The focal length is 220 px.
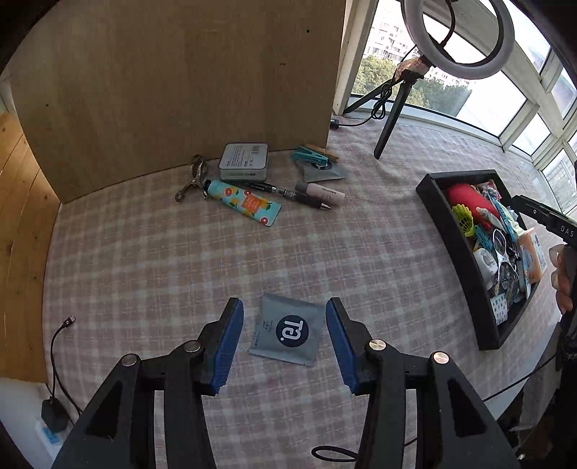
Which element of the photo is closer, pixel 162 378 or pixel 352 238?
pixel 162 378

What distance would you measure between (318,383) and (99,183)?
47.0 centimetres

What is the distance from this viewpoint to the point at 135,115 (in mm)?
226

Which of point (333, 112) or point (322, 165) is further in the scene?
point (333, 112)

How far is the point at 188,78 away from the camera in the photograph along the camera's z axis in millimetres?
211

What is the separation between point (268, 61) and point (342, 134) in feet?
0.70

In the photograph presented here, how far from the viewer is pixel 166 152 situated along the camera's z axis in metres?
0.29

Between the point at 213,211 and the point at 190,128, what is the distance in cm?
13.4

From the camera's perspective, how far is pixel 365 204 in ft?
1.05

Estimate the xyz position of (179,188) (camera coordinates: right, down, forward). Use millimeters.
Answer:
(-162, -84, 306)

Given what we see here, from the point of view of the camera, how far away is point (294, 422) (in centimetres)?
19.4

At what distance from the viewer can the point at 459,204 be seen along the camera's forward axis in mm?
306

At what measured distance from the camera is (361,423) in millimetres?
195

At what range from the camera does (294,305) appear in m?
0.25

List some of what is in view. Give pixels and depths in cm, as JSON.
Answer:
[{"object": "metal clip", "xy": [193, 177], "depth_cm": 29.6}, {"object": "black tray", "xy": [454, 231], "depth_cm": 27.8}, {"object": "grey sachet", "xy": [287, 329], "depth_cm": 23.6}, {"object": "floral tube", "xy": [245, 203], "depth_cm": 29.2}, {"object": "teal clip", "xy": [310, 156], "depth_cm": 32.6}, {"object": "upright wooden board", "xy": [180, 90], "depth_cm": 22.3}]

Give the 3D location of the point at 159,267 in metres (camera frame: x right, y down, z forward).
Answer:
(-0.164, 0.032, 0.255)

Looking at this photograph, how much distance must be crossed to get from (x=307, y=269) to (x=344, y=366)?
0.20 metres

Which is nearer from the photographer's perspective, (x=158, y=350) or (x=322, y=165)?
(x=158, y=350)
